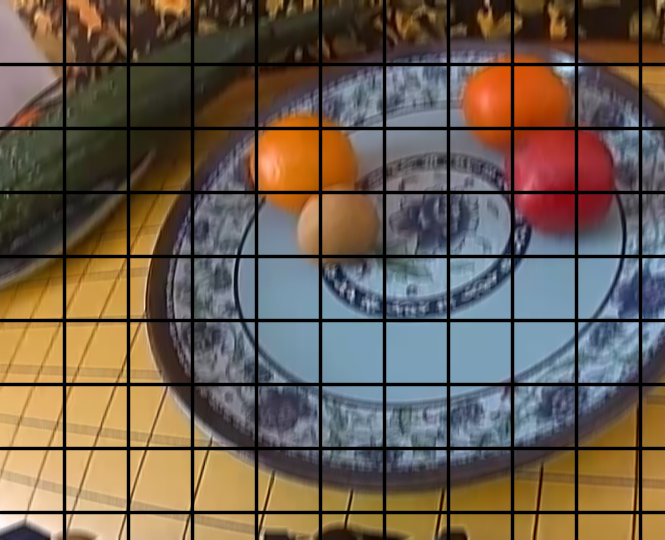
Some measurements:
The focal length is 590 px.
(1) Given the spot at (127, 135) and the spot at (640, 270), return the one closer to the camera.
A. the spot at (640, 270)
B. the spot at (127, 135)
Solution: A. the spot at (640, 270)
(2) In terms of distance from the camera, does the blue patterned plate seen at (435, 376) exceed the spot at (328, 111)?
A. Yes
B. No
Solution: B. No
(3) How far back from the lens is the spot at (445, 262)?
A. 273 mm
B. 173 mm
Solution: B. 173 mm
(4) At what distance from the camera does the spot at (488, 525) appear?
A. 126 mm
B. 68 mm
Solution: A. 126 mm
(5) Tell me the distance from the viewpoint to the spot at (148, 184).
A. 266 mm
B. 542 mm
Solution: A. 266 mm
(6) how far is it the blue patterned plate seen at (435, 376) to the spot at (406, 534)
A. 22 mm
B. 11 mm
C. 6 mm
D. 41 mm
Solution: D. 41 mm
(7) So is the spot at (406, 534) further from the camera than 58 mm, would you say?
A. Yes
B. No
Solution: A. Yes
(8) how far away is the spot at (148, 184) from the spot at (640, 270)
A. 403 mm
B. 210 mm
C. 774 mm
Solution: B. 210 mm
